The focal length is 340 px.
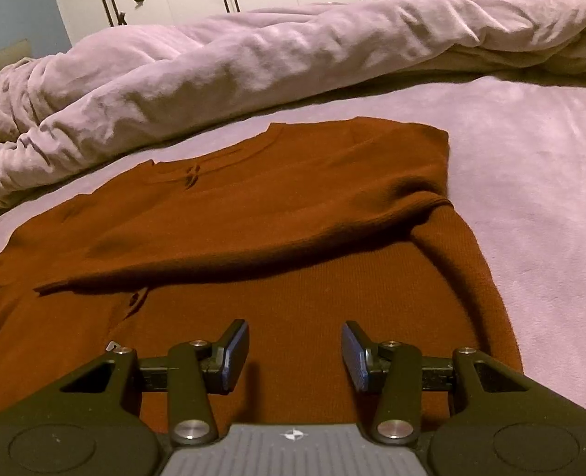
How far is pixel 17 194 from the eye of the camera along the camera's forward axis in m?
0.55

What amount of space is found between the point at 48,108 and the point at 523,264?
942mm

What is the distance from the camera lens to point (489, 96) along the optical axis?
376 mm

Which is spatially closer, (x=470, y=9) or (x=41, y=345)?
(x=41, y=345)

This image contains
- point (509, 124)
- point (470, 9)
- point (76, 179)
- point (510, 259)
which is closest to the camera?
point (510, 259)

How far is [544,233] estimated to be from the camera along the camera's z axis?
0.19 meters

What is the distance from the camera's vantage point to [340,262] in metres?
0.21

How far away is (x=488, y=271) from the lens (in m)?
0.16

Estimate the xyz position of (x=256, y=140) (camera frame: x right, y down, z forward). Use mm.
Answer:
(-43, -115, 393)

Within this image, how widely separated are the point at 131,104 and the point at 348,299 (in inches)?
19.55

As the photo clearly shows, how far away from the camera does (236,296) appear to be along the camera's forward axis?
205mm

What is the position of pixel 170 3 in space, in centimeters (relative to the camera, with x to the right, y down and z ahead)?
(-75.7, -146.2, 168.3)

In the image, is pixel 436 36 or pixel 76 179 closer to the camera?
pixel 436 36

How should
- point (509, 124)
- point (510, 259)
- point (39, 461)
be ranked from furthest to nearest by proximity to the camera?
point (509, 124)
point (510, 259)
point (39, 461)

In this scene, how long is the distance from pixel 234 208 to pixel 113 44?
695 millimetres

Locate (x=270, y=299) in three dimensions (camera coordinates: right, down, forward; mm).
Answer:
(-13, 35, 196)

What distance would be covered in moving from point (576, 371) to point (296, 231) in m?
0.19

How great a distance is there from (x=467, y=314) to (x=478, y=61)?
0.47 metres

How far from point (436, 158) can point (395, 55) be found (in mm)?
269

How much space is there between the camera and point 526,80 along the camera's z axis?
1.332 feet

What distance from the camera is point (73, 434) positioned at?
4.6 centimetres

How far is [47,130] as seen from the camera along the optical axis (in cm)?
53.1

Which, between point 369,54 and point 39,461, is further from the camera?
point 369,54
